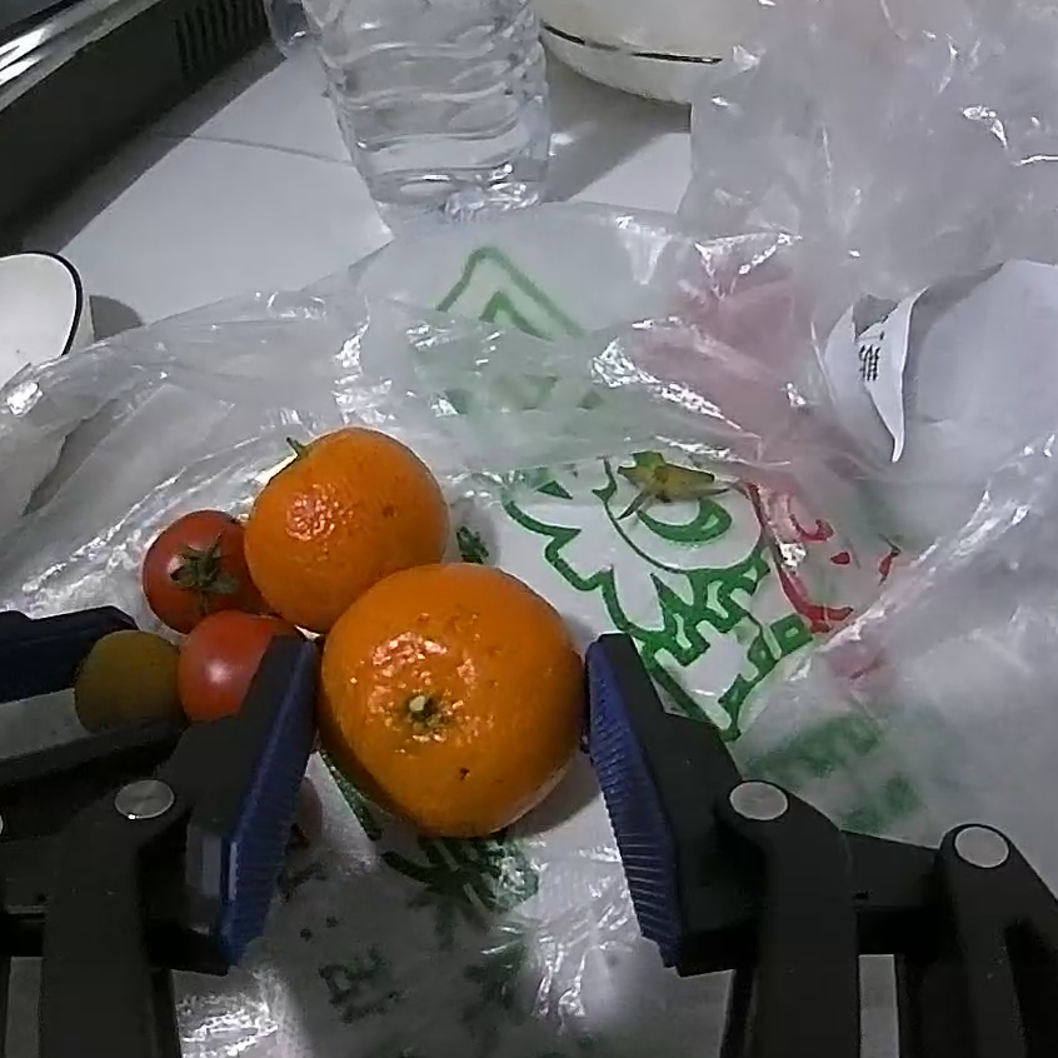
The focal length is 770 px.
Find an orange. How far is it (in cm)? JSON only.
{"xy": [449, 674], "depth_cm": 10.5}
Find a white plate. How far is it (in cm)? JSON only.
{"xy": [11, 313], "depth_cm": 26.0}
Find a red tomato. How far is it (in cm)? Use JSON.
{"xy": [226, 647], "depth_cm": 13.6}
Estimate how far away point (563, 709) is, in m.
0.11
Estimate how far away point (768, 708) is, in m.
0.12
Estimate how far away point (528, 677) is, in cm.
10.6
